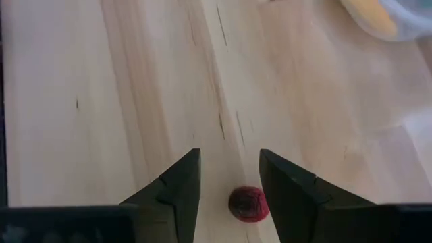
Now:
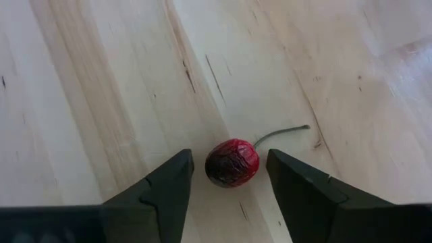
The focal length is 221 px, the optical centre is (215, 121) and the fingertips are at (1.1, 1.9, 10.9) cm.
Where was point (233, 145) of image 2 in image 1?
[250, 193]
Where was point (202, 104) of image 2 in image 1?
[228, 149]
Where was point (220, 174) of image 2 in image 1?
[239, 207]
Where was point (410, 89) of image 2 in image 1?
[380, 164]
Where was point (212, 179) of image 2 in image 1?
[232, 210]
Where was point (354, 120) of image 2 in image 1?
[337, 180]
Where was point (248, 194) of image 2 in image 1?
[255, 230]
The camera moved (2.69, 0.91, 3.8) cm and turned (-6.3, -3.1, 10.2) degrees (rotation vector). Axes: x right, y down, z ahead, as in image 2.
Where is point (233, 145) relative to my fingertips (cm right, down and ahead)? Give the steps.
Same point in image 1: (250, 193)
Lens distortion: small
With the camera's turn undone = (250, 193) rotated by (6.3, 3.1, -10.2) degrees = (271, 160)
Parallax in x = 271 − 233 = 38 px
Pixels from centre = 271 − 215 = 56 px
Depth = (focal length × move right − pixels from centre × move ahead) ÷ parallax = (221 × 2.69 − 56 × 3.8) ÷ 38 = (594.49 − 212.8) ÷ 38 = 381.69 ÷ 38 = 10.0 cm
Right of the camera = (x − centre x) × depth ÷ focal length = (233 − 215) × 10.0 ÷ 221 = 0.8 cm
Down from the camera = (y − centre y) × depth ÷ focal length = (145 − 121) × 10.0 ÷ 221 = 1.1 cm
Offset = (right, down, depth) − fingertips = (0.8, 1.1, 10.0) − (1.1, 1.9, 10.9) = (-0.3, -0.8, -0.9) cm
Would closing now pinch that exact spot? maybe
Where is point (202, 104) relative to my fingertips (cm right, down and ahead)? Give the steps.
Same point in image 1: (228, 149)
Lens distortion: small
With the camera's turn undone = (228, 149) rotated by (6.3, 3.1, -10.2) degrees = (242, 121)
Parallax in x = 242 − 202 = 40 px
Pixels from centre = 242 − 215 = 27 px
Depth = (focal length × move right − pixels from centre × move ahead) ÷ parallax = (221 × 2.69 − 27 × 3.8) ÷ 40 = (594.49 − 102.6) ÷ 40 = 491.89 ÷ 40 = 12.3 cm
Right of the camera = (x − centre x) × depth ÷ focal length = (202 − 215) × 12.3 ÷ 221 = -0.7 cm
Down from the camera = (y − centre y) × depth ÷ focal length = (104 − 121) × 12.3 ÷ 221 = -0.9 cm
Offset = (right, down, depth) − fingertips = (-0.7, -0.9, 12.3) − (1.1, 1.9, 10.9) = (-1.8, -2.8, 1.4) cm
Would closing now pinch that exact spot? no
